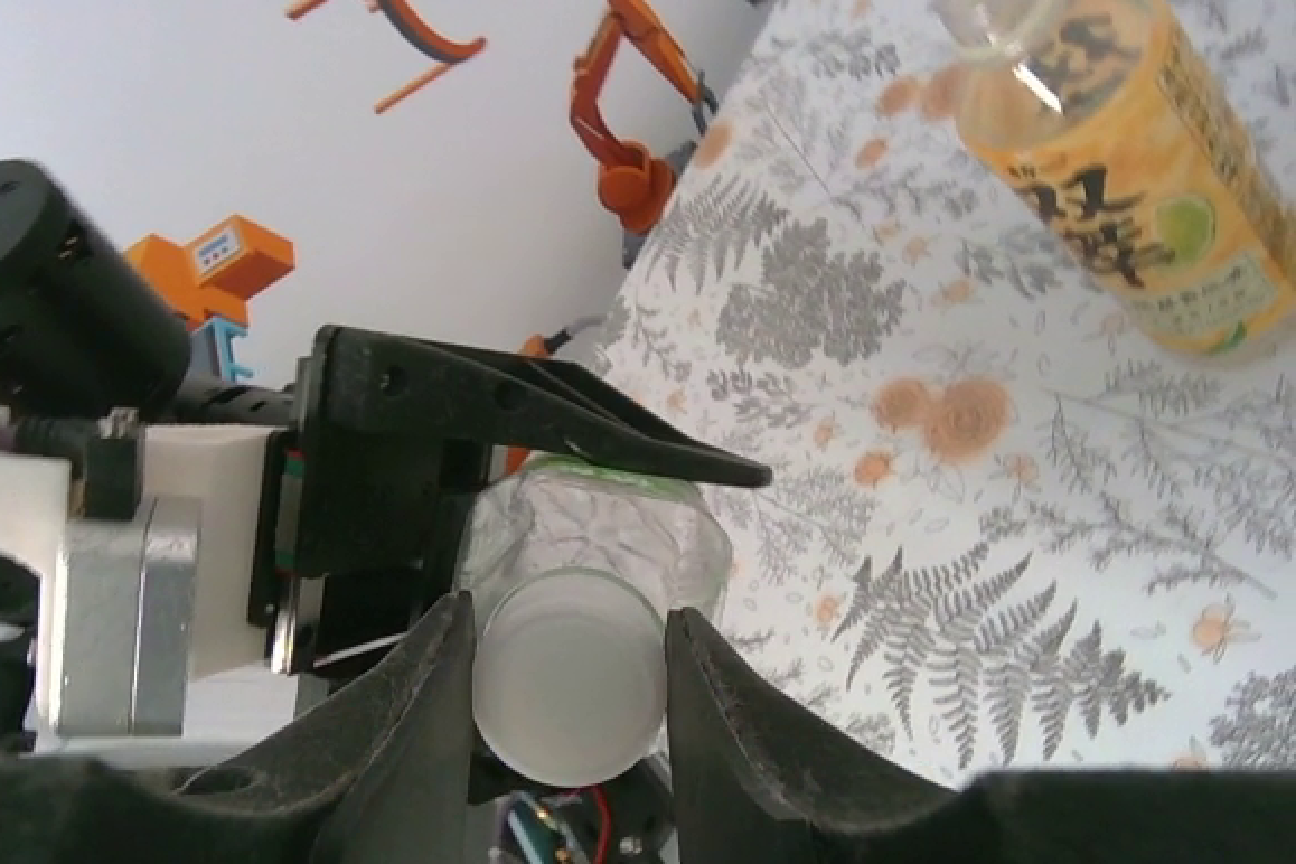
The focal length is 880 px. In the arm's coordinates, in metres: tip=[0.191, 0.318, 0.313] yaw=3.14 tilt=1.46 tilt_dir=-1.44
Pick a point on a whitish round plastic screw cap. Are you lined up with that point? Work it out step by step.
Whitish round plastic screw cap: pixel (571, 645)
Spot straight below the gripper: (573, 620)
Error right in the image ≈ 0.006 m
Error up in the image ≈ -0.008 m
Image right, in the arm's axes = (cos(yaw), sin(yaw)) = (cos(3.14), sin(3.14)) = (-1.000, 0.002)
Image up, in the arm's axes = (-sin(yaw), cos(yaw)) = (-0.002, -1.000)
Move = error right · image right + error up · image up = 0.006 · (-1.000, 0.002) + (-0.008) · (-0.002, -1.000) = (-0.006, 0.008) m
Goal = tip + move = (0.191, 0.318) + (-0.006, 0.008) = (0.185, 0.326) m
Length of the move = √((-0.006)² + 0.008²) = 0.010 m
Lined up (within 0.02 m)? 0.010 < 0.02, so yes
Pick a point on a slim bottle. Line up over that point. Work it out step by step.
Slim bottle: pixel (1095, 108)
Spot straight below the gripper: (573, 620)
Error right in the image ≈ 0.079 m
Error up in the image ≈ 0.170 m
Image right, in the arm's axes = (cos(yaw), sin(yaw)) = (cos(3.14), sin(3.14)) = (-1.000, 0.002)
Image up, in the arm's axes = (-sin(yaw), cos(yaw)) = (-0.002, -1.000)
Move = error right · image right + error up · image up = 0.079 · (-1.000, 0.002) + 0.170 · (-0.002, -1.000) = (-0.079, -0.170) m
Goal = tip + move = (0.191, 0.318) + (-0.079, -0.170) = (0.112, 0.148) m
Length of the move = √((-0.079)² + (-0.170)²) = 0.187 m
Lined up already (within 0.02 m)? 0.187 ≥ 0.02, so no
